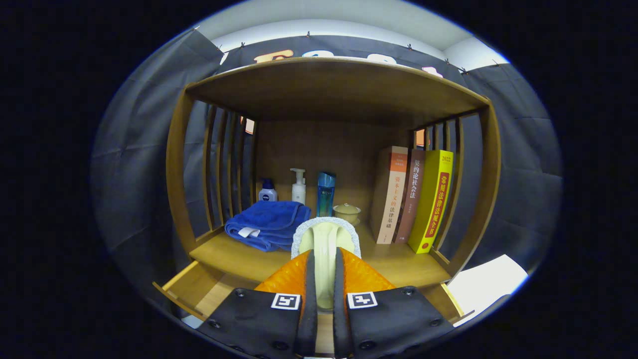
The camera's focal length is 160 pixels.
Please tell me the depth of the spot at [201, 166] as seen from the camera. Give it in cm.
Answer:
78
Range to the small blue-capped bottle at pixel [267, 191], in cm?
Answer:
51
Identify the one closer to the camera: the teal bottle at pixel [325, 194] or the point at pixel [234, 256].
Answer:
point at pixel [234, 256]
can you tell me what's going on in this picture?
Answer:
a gripper is holding something pale in front of a wooden shelf unit that has a folded towel, some bottles, a small container and a few thick books on it.
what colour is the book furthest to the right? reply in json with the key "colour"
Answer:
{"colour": "yellow"}
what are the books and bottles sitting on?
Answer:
a wooden shelf
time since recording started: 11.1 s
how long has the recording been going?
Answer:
it's been going for 11.1 seconds.
